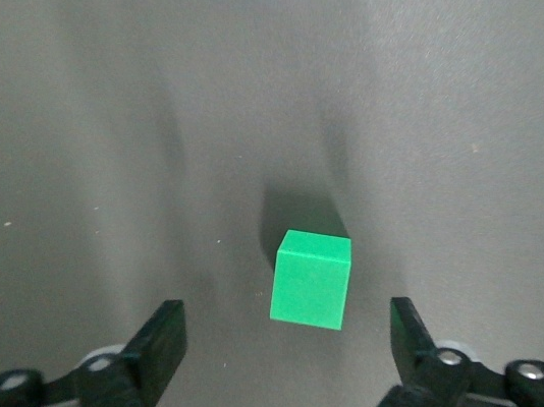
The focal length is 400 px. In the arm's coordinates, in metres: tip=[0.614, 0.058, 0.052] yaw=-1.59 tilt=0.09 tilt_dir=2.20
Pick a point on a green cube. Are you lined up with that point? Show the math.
Green cube: pixel (311, 279)
Where the gripper would land: (295, 303)
Gap right in the picture ≈ 0.008 m
Gap up in the picture ≈ 0.012 m
Picture right, in the arm's axes = (cos(yaw), sin(yaw)) = (cos(-1.59), sin(-1.59)) = (-0.019, -1.000)
Picture up, in the arm's axes = (-sin(yaw), cos(yaw)) = (1.000, -0.019)
Move = gap right × picture right + gap up × picture up = 0.008 × (-0.019, -1.000) + 0.012 × (1.000, -0.019) = (0.012, -0.008) m
Goal = tip + move = (0.614, 0.058) + (0.012, -0.008) = (0.626, 0.050) m
Length of the move = √(0.012² + (-0.008)²) = 0.014 m
Lined up (within 0.02 m)? 0.014 < 0.02, so yes
